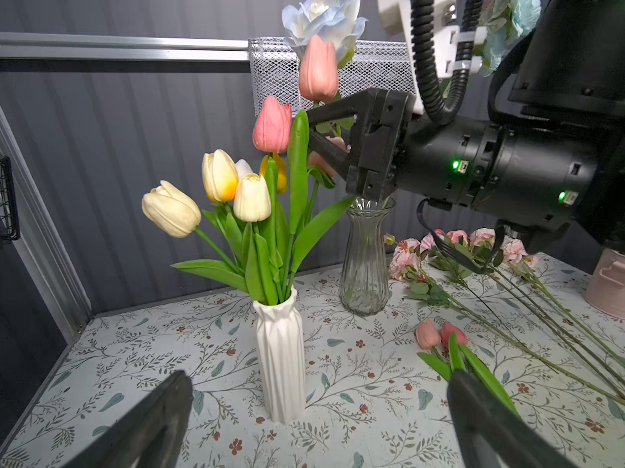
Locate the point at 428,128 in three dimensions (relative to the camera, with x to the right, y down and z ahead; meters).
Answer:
(0.077, -0.065, 0.171)

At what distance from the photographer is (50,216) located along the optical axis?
49.8 cm

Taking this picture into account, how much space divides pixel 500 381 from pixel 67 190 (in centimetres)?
79.5

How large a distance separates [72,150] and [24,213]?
0.129 metres

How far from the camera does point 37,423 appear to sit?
14.63 inches

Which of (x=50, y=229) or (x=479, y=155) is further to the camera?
(x=50, y=229)

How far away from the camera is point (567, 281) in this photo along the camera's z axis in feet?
1.937

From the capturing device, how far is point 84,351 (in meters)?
0.477

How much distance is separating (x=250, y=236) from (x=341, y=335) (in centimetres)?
31.2

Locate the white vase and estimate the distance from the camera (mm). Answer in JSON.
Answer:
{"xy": [280, 357], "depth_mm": 305}

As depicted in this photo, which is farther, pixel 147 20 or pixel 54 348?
pixel 54 348

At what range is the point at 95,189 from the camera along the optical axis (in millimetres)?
504

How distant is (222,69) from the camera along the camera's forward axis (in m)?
0.493

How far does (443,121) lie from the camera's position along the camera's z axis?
0.534ft

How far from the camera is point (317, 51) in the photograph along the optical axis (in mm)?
216

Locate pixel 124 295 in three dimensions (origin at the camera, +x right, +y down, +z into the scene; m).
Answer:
(-0.420, 0.130, 0.595)

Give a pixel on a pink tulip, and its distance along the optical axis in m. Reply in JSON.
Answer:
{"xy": [318, 69], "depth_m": 0.216}

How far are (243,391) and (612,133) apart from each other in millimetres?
461

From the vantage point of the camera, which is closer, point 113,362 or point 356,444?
point 356,444
